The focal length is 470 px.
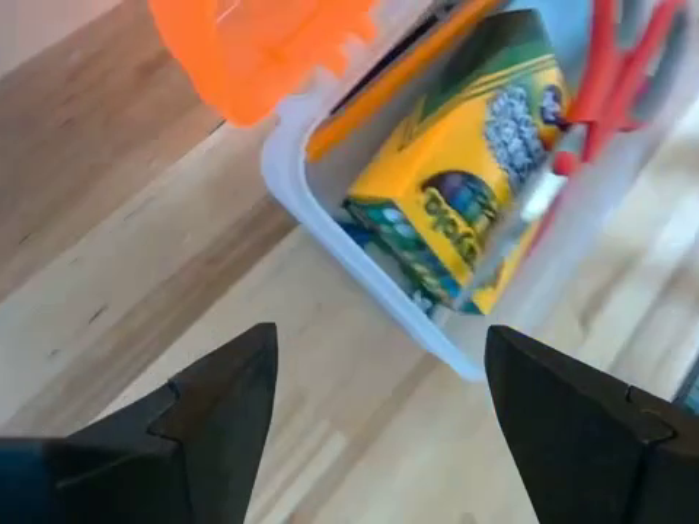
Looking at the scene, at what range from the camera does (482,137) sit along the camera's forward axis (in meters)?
0.18

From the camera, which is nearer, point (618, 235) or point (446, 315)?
point (446, 315)

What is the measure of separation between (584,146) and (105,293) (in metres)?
0.20

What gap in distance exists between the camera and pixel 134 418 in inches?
2.46

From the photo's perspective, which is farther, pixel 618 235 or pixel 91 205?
pixel 618 235

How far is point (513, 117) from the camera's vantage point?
0.18m

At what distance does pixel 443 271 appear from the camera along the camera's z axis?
0.588 ft

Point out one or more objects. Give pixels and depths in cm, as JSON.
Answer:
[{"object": "crayon pack", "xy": [462, 169], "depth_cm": 17.5}]

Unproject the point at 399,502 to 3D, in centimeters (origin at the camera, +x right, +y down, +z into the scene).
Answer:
(2.4, 11.4, 22.2)

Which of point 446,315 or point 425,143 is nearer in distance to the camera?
point 425,143

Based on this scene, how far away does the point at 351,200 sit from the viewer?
17.8 centimetres

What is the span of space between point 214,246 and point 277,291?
0.095 feet

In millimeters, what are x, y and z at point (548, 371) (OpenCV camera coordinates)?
(34, 19, 80)

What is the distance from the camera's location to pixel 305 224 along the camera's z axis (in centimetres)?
17.6

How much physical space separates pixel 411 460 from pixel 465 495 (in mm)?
49

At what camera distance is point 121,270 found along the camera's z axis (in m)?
0.15

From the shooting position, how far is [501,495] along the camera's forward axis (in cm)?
26.4

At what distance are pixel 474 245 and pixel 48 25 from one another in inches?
6.00
